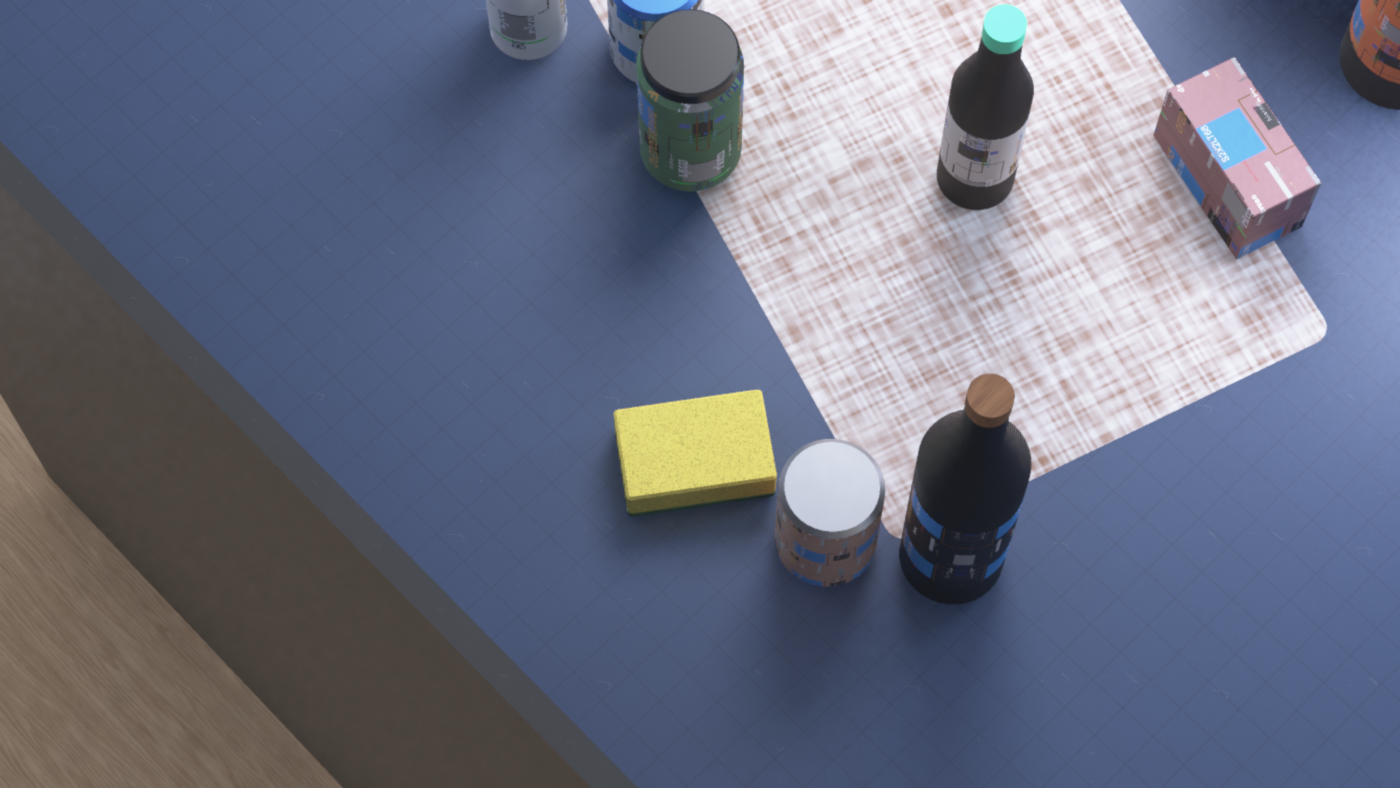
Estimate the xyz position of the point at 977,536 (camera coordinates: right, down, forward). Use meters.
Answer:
(0.186, 0.096, 1.919)

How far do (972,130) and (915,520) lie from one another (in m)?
0.301

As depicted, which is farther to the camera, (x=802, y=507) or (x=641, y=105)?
(x=641, y=105)

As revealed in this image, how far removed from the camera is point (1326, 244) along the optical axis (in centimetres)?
216.3

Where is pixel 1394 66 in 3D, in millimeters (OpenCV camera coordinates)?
(523, -247, 2152)

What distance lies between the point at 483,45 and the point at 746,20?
20.7 cm

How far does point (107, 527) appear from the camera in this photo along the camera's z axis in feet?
9.644

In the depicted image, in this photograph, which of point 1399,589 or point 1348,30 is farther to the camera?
point 1348,30

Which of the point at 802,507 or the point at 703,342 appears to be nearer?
the point at 802,507

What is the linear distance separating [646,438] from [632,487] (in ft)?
0.128

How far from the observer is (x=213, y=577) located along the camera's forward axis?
2507 mm

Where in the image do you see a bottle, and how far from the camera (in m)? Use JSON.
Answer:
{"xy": [965, 496], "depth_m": 1.870}

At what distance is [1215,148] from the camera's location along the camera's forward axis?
2.110 metres

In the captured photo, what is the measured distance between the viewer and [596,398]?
6.937ft

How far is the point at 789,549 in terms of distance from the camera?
6.620ft

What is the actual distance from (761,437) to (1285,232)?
1.435 ft

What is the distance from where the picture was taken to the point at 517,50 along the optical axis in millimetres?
2212

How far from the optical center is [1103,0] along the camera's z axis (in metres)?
2.244

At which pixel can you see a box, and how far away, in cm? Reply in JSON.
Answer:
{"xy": [1236, 158], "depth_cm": 210.7}
